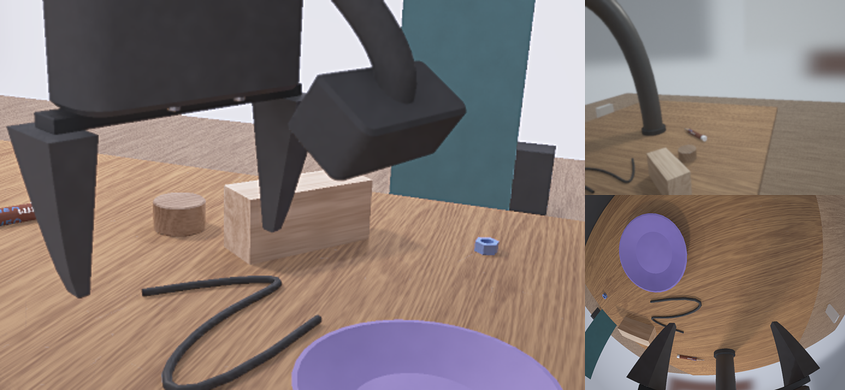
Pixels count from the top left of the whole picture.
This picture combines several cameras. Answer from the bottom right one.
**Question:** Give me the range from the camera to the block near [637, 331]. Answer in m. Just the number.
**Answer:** 0.27

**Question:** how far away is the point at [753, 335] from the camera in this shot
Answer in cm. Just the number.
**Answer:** 33

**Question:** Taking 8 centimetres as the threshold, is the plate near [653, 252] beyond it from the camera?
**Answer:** Yes.

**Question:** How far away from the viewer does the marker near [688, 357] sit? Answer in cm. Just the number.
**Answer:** 43

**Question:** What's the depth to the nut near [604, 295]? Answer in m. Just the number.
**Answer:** 0.23

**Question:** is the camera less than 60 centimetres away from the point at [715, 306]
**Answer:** Yes.

